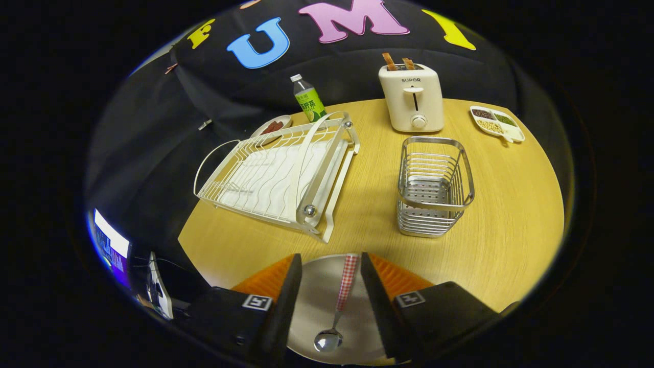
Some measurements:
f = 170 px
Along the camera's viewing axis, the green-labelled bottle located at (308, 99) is 378 millimeters out.
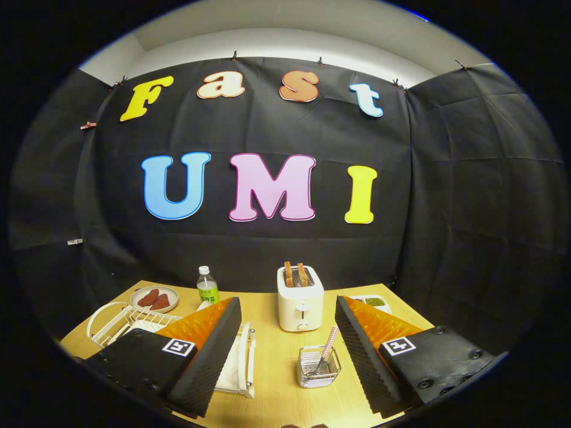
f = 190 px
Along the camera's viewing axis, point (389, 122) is 844 millimeters out.
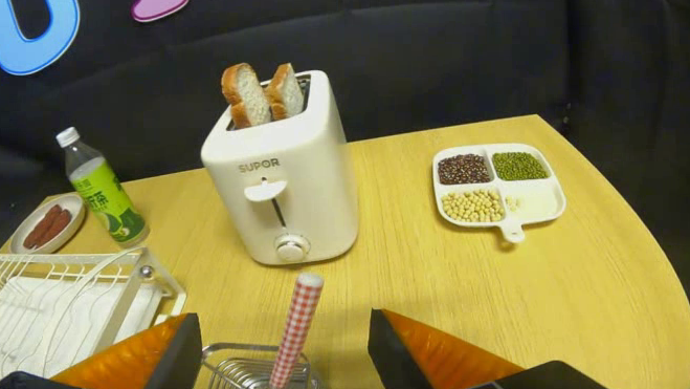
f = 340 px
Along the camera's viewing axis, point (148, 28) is 465 millimeters out.
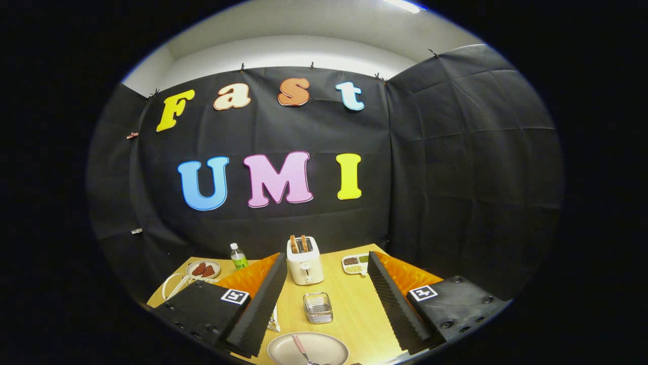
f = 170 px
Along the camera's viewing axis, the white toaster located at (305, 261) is 527 millimeters out.
